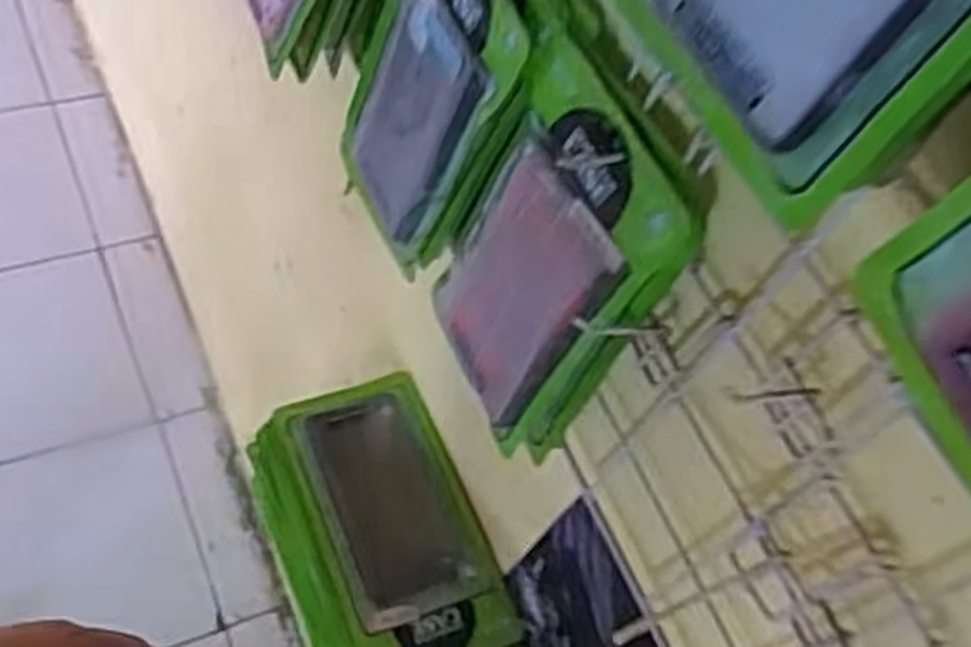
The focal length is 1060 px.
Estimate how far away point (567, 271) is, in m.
0.510
